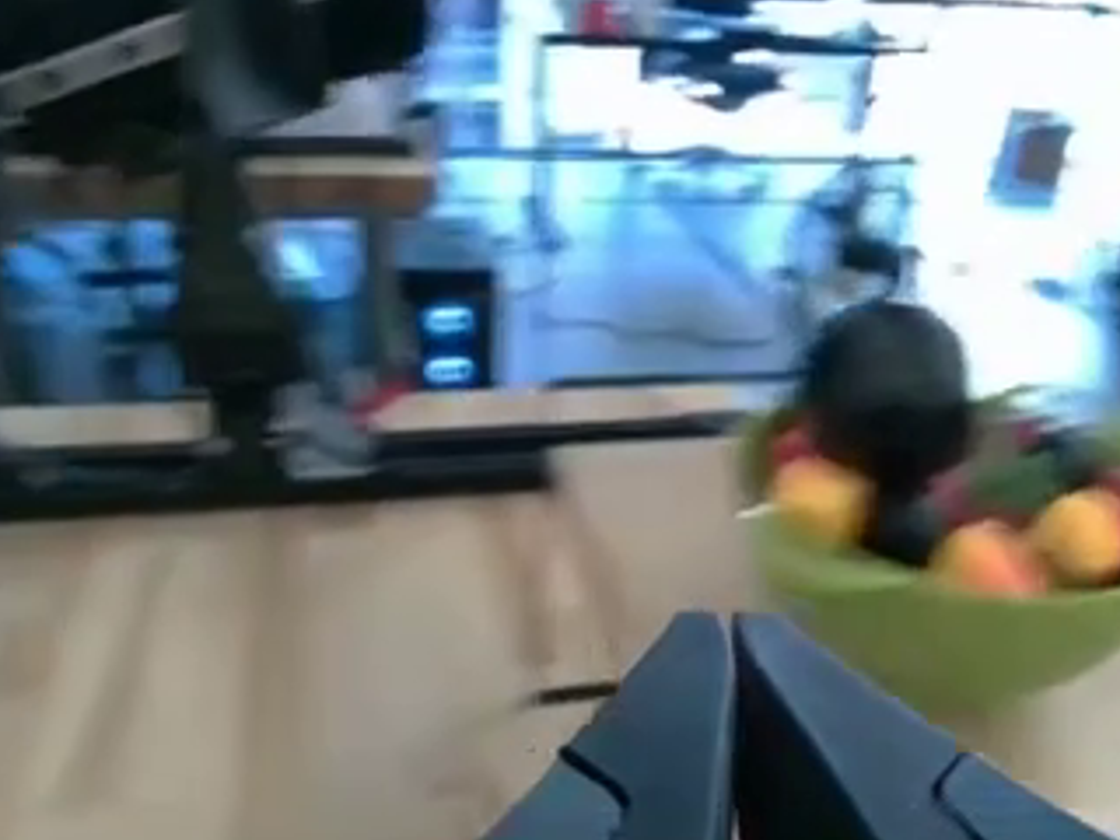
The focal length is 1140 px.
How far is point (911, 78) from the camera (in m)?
4.475
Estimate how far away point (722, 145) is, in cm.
450.7
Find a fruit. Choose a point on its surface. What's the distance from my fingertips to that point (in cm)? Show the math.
Where the fingertips would meet: at (751, 674), depth ≈ 10.9 cm
Fruit: at (824, 498), depth ≈ 33.6 cm
Ahead = object depth - fingertip depth = 33.6 - 10.9 = 22.7 cm
Right of the fingertips ≈ 4.4 cm
Down from the fingertips ≈ -1.3 cm
Distance = √(ahead² + right² + down²) = √(22.7² + 4.4² + (-1.3)²) = 23.2 cm
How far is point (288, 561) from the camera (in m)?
0.712
